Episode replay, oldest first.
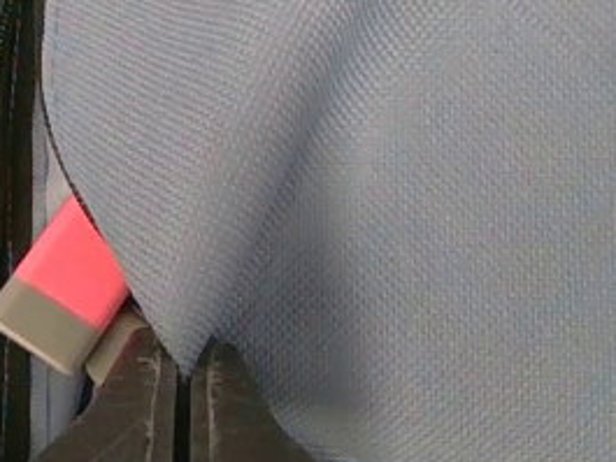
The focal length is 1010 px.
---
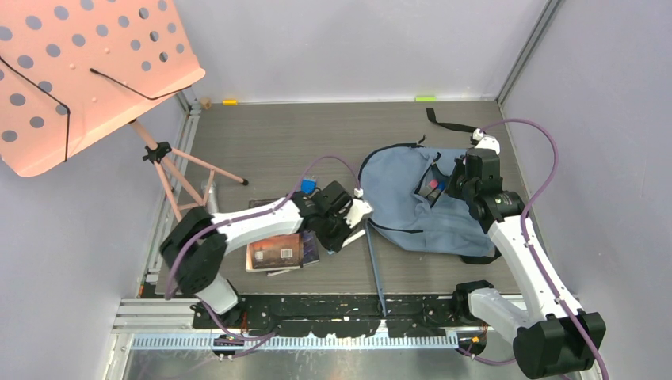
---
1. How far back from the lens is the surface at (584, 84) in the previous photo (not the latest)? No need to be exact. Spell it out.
One hundred eighty-two millimetres.
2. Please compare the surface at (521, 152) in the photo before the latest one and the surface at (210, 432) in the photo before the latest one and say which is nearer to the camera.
The surface at (210, 432) in the photo before the latest one.
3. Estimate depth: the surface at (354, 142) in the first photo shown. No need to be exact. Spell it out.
One hundred seventy-eight millimetres.
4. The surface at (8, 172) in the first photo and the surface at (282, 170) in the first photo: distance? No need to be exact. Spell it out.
Seventy-seven millimetres.
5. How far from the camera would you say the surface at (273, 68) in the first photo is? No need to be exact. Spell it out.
One hundred sixty-six millimetres.
